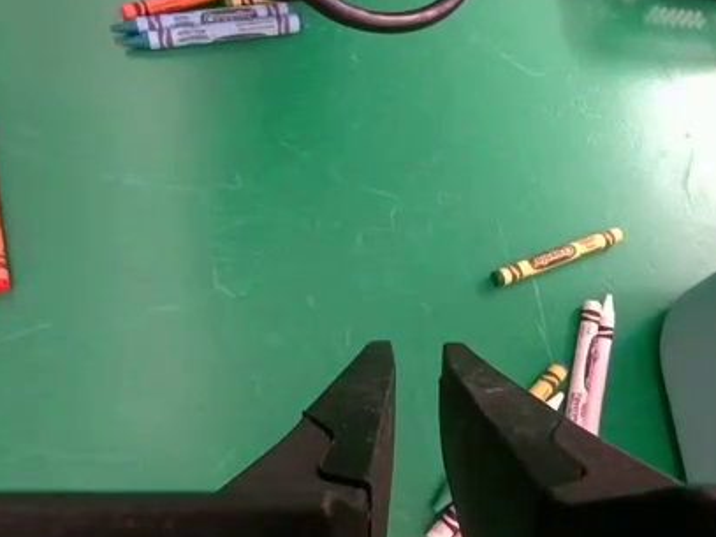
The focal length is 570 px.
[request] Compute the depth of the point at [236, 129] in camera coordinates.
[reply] 11 inches.
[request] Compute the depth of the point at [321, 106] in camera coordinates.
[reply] 12 inches.
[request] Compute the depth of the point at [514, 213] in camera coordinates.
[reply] 12 inches.
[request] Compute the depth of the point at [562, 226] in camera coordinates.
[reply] 12 inches.
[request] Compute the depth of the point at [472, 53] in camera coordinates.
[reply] 13 inches.
